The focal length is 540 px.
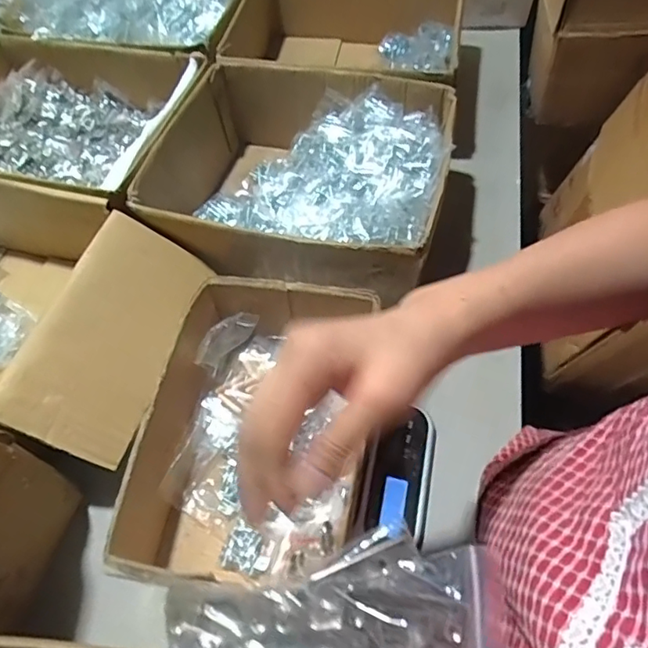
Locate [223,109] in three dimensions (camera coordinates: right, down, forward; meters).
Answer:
(-0.134, -0.285, 0.722)

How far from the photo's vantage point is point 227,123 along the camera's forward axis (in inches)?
29.12

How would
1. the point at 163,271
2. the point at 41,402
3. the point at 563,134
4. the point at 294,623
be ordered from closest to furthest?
the point at 294,623 < the point at 41,402 < the point at 163,271 < the point at 563,134

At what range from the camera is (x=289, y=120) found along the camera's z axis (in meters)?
0.741

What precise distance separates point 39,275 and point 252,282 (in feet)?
1.115

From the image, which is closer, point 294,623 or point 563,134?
point 294,623

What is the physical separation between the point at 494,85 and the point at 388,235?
0.454 meters

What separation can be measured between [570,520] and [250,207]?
18.71 inches

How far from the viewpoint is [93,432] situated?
47.5cm

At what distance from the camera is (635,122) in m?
0.687

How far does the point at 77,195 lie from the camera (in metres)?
0.568

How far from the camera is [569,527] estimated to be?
0.310m

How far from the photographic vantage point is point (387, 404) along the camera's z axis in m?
0.267

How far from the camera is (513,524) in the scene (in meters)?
0.347

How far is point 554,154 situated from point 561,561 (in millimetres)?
879

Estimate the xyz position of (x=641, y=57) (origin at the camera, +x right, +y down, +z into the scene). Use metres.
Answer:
(0.473, -0.397, 0.810)

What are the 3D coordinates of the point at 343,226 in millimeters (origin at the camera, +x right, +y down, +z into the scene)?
(21, -102, 570)

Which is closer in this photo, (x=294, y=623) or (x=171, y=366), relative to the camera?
(x=294, y=623)

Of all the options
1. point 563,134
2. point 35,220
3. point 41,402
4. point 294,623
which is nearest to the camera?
point 294,623

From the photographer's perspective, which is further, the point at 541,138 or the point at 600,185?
the point at 541,138

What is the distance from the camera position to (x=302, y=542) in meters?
0.442

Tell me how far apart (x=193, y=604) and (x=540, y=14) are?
1.010m

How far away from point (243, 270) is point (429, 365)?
355 millimetres
